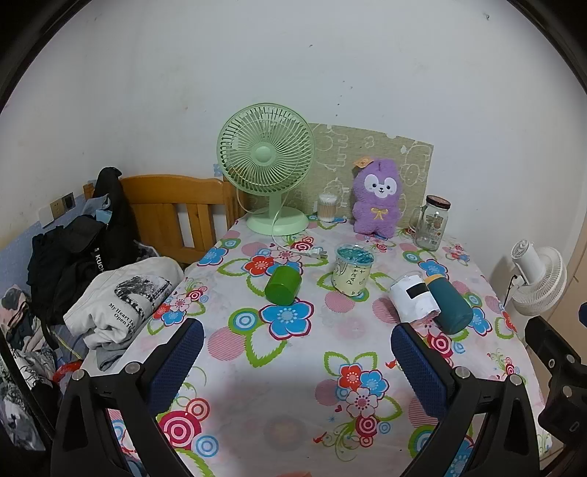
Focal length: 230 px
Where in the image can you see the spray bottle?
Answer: Not in this picture.
Camera-to-point at (325, 148) range in centimetres? A rough figure will do. Write numbers in words.
Answer: Sixty centimetres.
More than 62 centimetres between the camera and the bench located at (294, 374)? Yes or no?
Answer: No.
